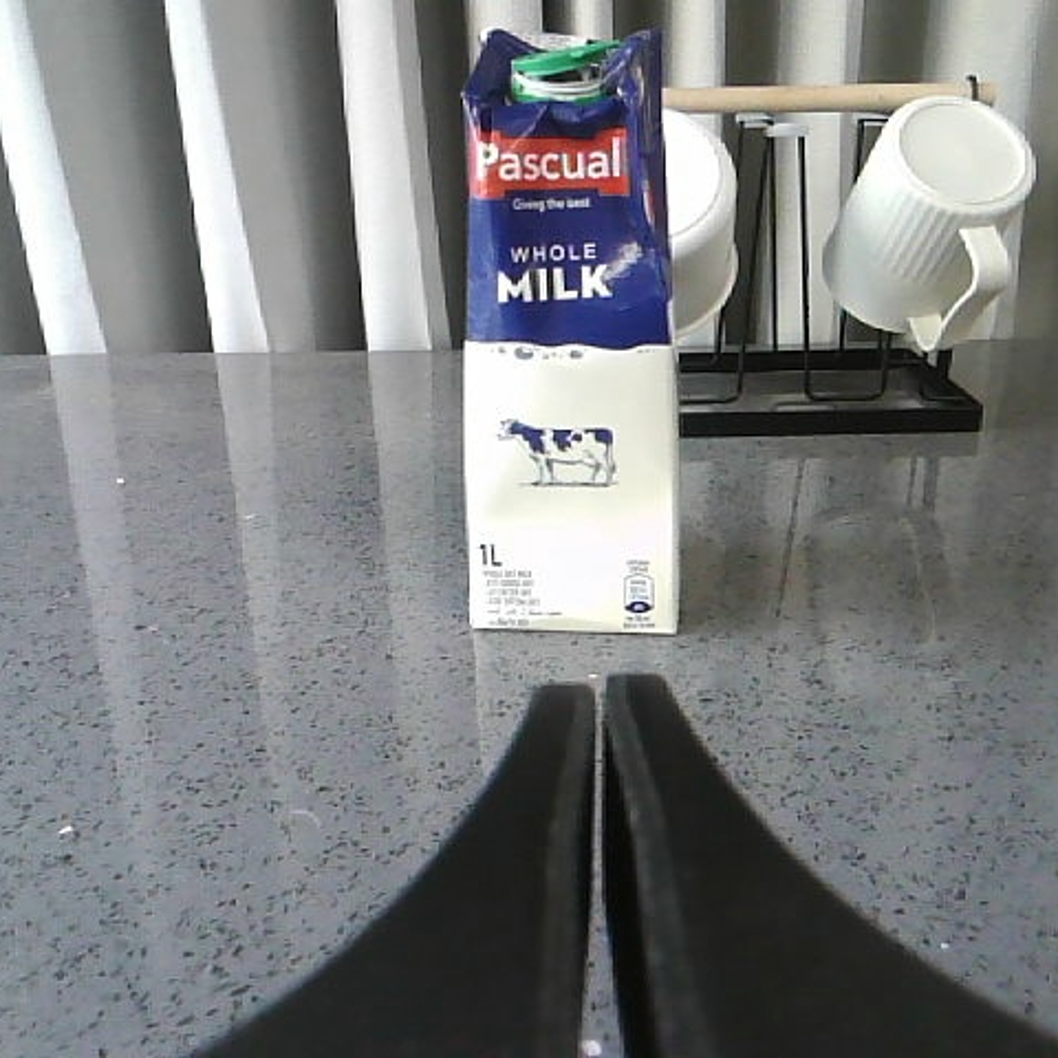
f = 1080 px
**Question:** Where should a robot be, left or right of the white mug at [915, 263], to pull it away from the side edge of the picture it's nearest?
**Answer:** left

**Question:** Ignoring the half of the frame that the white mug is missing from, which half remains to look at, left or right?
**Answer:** right

